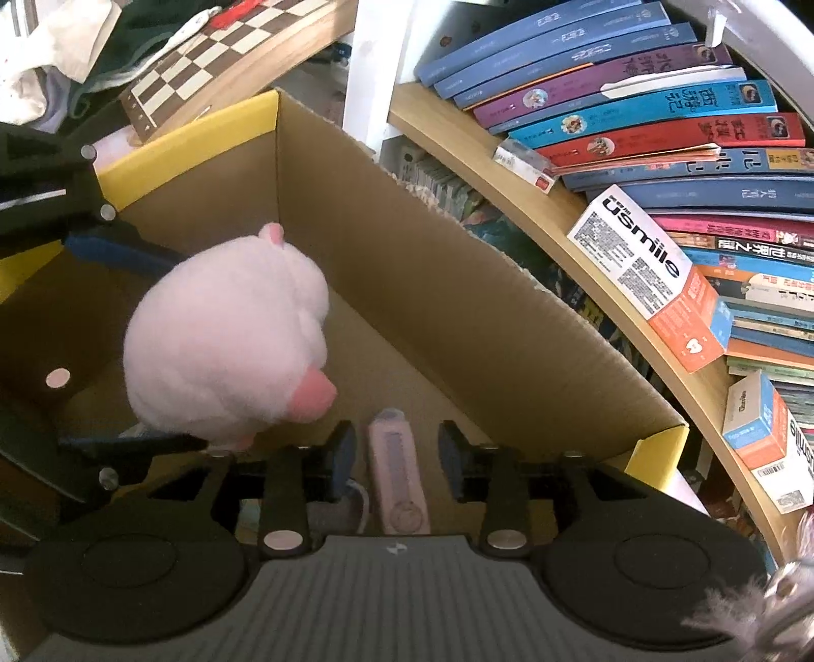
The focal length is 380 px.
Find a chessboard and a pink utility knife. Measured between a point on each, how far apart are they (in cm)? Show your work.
Chessboard: at (203, 61), depth ≈ 24.5 cm
Pink utility knife: at (397, 478), depth ≈ 17.7 cm
Offset across the image ≈ 36.5 cm
Depth offset = 24.5 - 17.7 = 6.8 cm
Distance = √(offset across the image² + depth offset²) = √(36.5² + 6.8²) = 37.1 cm
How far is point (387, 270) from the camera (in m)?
0.182
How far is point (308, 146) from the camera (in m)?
0.166
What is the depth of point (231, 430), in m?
0.122
